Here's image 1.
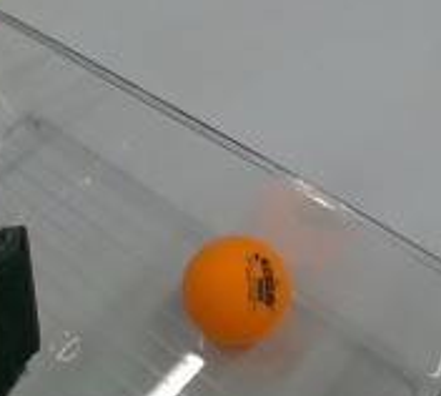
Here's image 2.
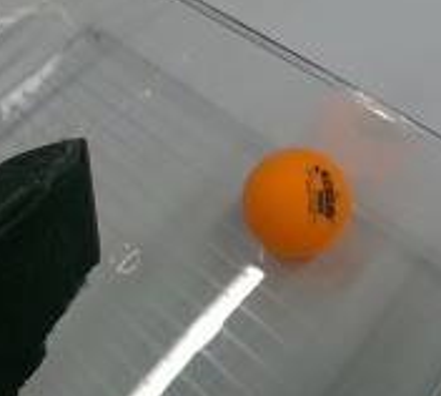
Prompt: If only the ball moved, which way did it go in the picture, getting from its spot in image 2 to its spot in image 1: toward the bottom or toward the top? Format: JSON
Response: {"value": "toward the bottom"}

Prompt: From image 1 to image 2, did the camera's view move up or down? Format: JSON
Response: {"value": "down"}

